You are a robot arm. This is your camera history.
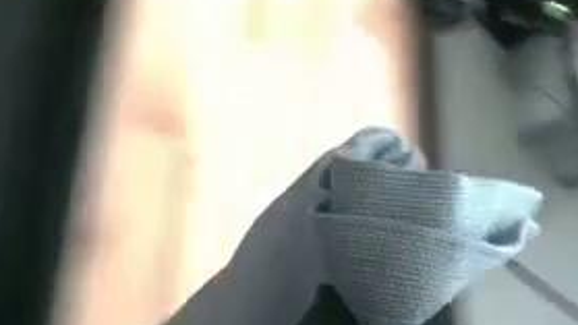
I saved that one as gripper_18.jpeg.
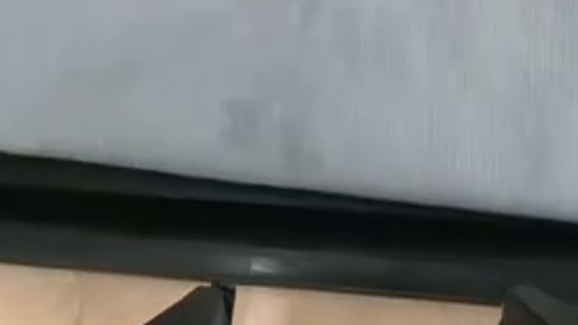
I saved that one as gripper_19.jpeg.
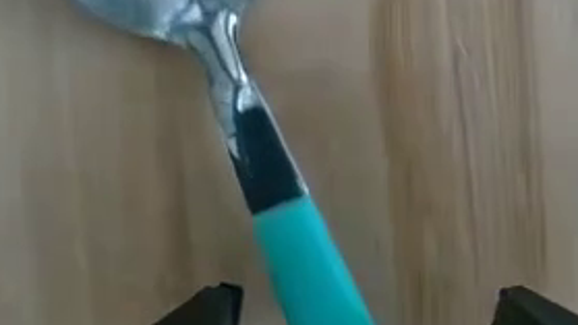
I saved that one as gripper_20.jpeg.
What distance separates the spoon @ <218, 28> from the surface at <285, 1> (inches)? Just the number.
0.4
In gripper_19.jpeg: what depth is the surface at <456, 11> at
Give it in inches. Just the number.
7.5
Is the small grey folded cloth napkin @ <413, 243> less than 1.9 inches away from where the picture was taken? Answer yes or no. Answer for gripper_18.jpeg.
no
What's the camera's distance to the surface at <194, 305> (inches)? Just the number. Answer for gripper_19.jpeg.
3.8
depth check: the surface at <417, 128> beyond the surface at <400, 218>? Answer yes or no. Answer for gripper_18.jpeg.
yes
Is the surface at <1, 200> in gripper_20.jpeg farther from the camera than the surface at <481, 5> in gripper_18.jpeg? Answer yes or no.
no
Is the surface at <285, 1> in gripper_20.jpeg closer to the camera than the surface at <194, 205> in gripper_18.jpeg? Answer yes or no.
yes
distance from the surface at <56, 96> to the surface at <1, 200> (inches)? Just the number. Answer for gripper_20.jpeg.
0.8
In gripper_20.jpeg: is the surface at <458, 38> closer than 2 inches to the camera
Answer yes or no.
no
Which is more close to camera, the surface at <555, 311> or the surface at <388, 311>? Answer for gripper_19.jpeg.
surface at <555, 311>
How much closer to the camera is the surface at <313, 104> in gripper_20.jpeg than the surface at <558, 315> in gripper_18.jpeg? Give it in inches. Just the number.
109.2
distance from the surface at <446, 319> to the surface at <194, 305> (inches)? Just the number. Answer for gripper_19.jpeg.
3.9
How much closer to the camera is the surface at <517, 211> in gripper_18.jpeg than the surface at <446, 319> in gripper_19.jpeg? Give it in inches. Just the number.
2.9
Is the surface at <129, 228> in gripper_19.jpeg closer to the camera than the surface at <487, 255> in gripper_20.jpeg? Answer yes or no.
no
